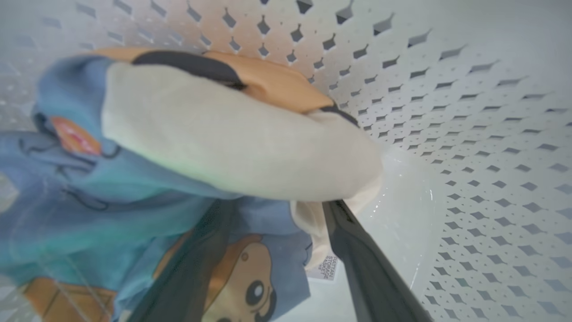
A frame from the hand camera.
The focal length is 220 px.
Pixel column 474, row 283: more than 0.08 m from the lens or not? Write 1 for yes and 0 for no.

1

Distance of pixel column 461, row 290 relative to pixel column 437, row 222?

Roughly 0.045 m

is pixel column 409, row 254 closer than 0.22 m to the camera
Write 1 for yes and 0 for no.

1

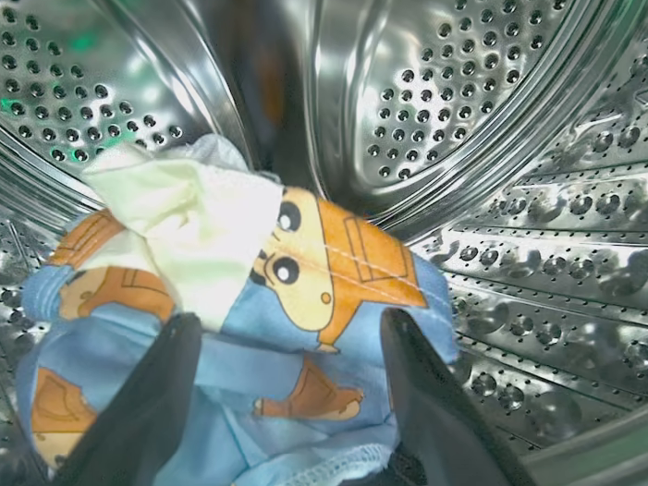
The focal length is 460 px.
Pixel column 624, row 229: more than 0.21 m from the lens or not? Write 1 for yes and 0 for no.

1

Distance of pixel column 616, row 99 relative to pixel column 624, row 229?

Roughly 0.093 m

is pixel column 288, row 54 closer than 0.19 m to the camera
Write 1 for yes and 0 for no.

0

